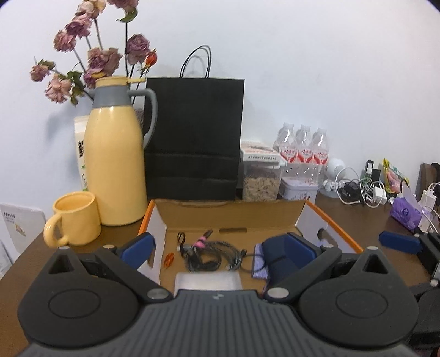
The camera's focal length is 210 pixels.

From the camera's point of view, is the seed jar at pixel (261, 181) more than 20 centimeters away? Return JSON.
{"value": true}
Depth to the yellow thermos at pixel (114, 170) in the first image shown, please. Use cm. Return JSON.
{"value_cm": 36.8}
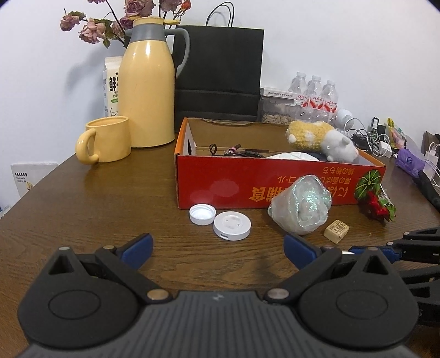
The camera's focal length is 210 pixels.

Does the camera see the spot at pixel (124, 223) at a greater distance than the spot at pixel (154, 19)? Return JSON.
{"value": false}
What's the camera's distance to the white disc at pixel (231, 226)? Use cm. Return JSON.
{"value_cm": 21.2}
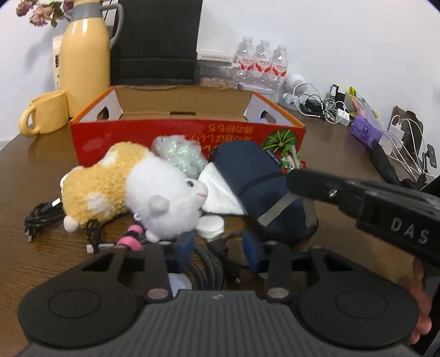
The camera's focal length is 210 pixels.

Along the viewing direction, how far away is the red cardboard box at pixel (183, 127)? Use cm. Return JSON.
{"value_cm": 23.8}
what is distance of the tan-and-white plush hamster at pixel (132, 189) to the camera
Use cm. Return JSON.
{"value_cm": 14.9}
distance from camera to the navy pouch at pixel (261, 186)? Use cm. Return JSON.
{"value_cm": 20.0}
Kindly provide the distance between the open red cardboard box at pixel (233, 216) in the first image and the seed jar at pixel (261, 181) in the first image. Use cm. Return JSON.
{"value_cm": 16.6}
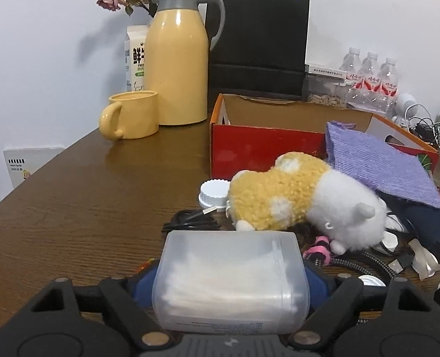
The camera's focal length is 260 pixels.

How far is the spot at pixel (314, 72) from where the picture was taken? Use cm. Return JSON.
{"value_cm": 53.9}
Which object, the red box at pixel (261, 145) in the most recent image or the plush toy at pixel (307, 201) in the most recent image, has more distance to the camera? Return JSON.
{"value": "red box"}
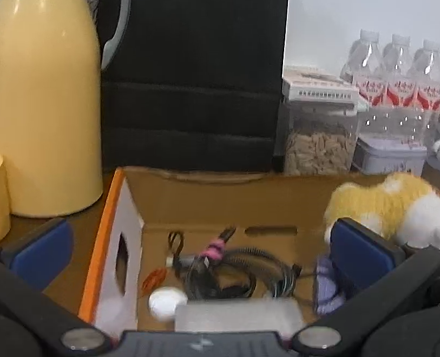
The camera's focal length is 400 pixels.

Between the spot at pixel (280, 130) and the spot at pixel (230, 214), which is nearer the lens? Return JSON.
{"value": "spot at pixel (230, 214)"}
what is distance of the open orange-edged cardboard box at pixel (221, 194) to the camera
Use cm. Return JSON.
{"value_cm": 41.4}
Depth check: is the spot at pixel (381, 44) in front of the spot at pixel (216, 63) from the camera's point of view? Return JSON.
{"value": false}
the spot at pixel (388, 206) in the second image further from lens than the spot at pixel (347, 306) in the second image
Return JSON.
{"value": true}
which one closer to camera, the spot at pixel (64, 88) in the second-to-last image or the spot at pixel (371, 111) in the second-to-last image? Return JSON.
{"value": "spot at pixel (371, 111) in the second-to-last image"}
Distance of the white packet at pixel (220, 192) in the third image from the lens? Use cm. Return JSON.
{"value_cm": 20.8}
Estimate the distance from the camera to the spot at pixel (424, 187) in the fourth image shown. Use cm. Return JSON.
{"value_cm": 21.5}
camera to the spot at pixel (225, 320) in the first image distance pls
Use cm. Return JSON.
{"value_cm": 4.8}
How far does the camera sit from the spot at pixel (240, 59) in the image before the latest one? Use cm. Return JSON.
{"value_cm": 59.3}
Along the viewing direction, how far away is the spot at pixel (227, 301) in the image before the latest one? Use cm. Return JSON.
{"value_cm": 10.8}
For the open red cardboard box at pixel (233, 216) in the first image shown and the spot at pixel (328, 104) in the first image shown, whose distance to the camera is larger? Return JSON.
{"value": "spot at pixel (328, 104) in the first image shown"}
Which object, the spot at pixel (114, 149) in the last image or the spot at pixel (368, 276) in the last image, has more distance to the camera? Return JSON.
{"value": "spot at pixel (114, 149) in the last image"}
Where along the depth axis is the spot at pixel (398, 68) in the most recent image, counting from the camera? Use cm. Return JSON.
{"value_cm": 61.7}
